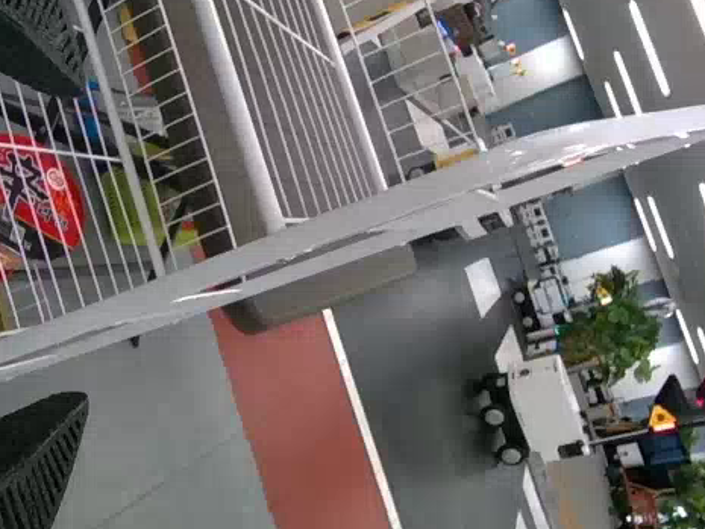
> what is distance of the point at (176, 29) to the camera
A: 2979 millimetres B: 637 millimetres C: 1377 millimetres D: 6443 millimetres
B: 637 millimetres
> Depth check: which is nearer the camera, the point at (325, 75) or the point at (140, 8)?
A: the point at (140, 8) B: the point at (325, 75)
B: the point at (325, 75)
> depth of the point at (94, 375)
A: 1402 millimetres B: 3071 millimetres
A: 1402 millimetres
